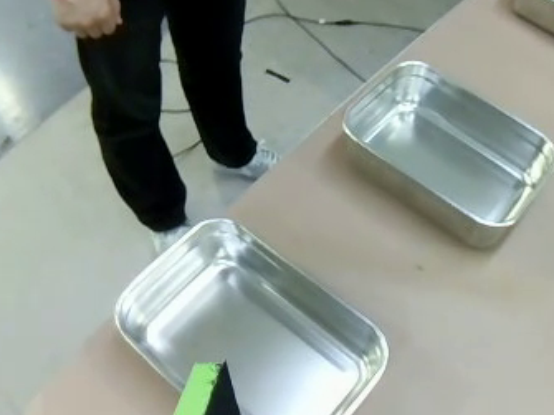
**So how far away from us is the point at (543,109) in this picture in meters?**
~0.61 m

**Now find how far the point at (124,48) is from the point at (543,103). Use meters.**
~0.71 m

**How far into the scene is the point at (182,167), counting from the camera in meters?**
~1.71 m

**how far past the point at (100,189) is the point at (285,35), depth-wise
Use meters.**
~0.31 m

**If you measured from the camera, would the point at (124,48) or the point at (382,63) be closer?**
the point at (124,48)

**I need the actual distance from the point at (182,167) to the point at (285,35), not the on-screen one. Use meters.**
~0.63 m

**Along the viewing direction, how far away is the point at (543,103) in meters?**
~0.62 m

